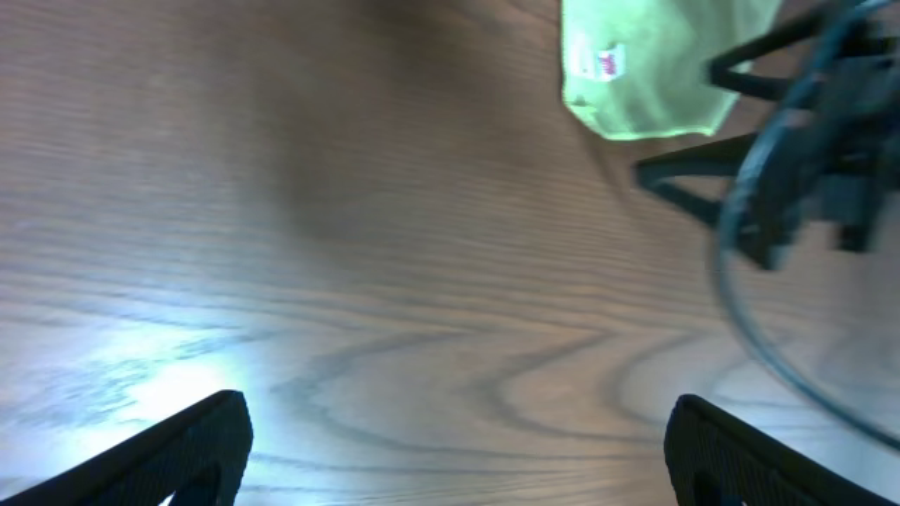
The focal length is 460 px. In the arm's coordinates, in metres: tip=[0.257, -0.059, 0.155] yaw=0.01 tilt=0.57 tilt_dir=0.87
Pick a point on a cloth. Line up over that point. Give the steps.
Cloth: pixel (641, 44)
Spot straight below the gripper: (333, 303)
Error right in the picture ≈ 0.205 m
Error up in the picture ≈ 0.171 m
Picture right, in the arm's axes = (cos(yaw), sin(yaw)) = (cos(0.01), sin(0.01)) = (1.000, 0.010)
Picture up, in the arm's axes = (-sin(yaw), cos(yaw)) = (-0.010, 1.000)
Move = error right × picture right + error up × picture up = 0.205 × (1.000, 0.010) + 0.171 × (-0.010, 1.000) = (0.203, 0.173) m
Goal = tip + move = (0.257, -0.059) + (0.203, 0.173) = (0.460, 0.114) m
Length of the move = √(0.203² + 0.173²) = 0.267 m
Lined up already (within 0.02 m)? 0.267 ≥ 0.02, so no
